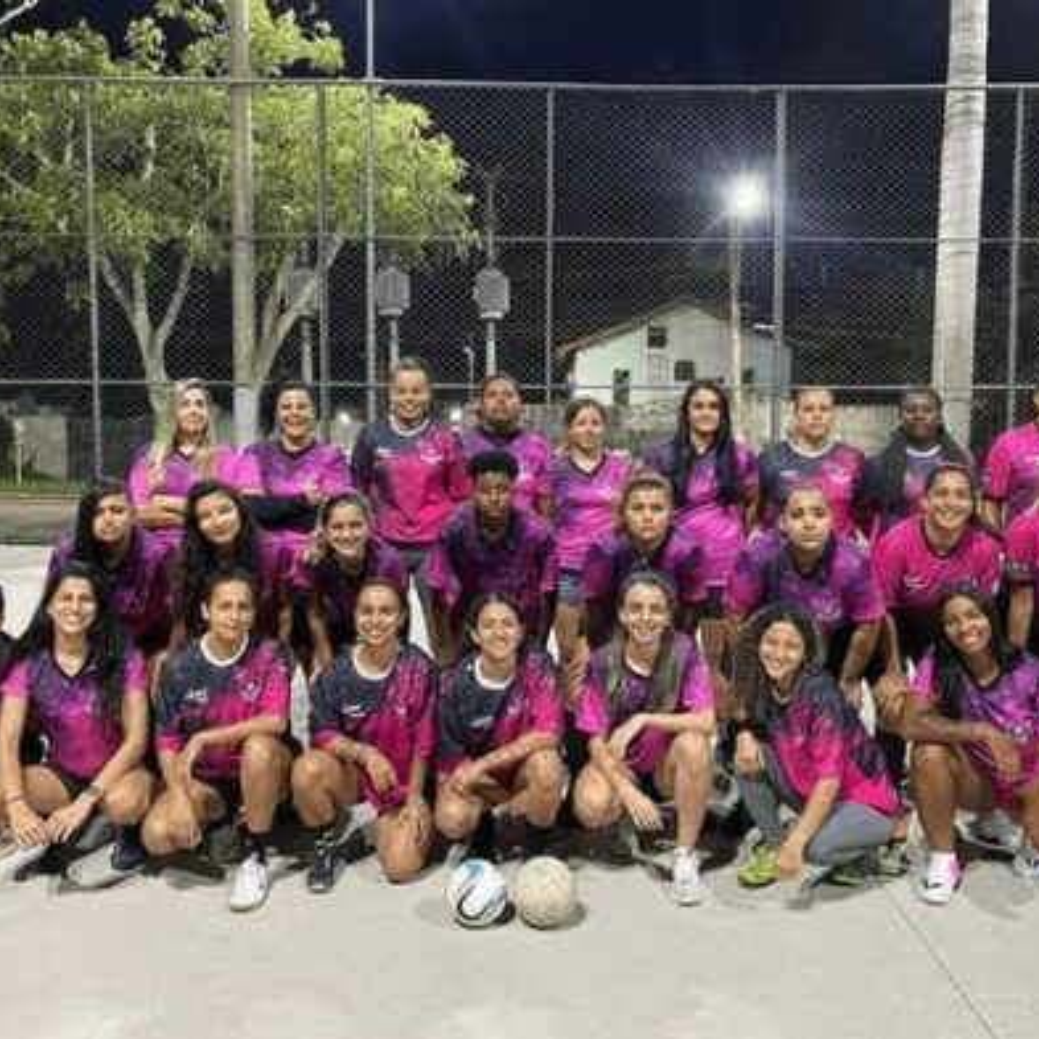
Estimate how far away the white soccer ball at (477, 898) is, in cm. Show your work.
Opposite edges: (477, 858), (477, 929)
True span ≈ 20.4 cm
Span in the image = 929 - 858 = 71 px
Focal length ≈ 1240 px
Depth = focal length · true span / span in the image = 1240 · 20.4 / 71 = 356.3 cm
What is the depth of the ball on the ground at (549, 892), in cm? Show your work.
Opposite edges: (544, 856), (544, 930)
True span ≈ 21.0 cm
Span in the image = 930 - 856 = 74 px
Depth = focal length · true span / span in the image = 1240 · 21.0 / 74 = 351.9 cm
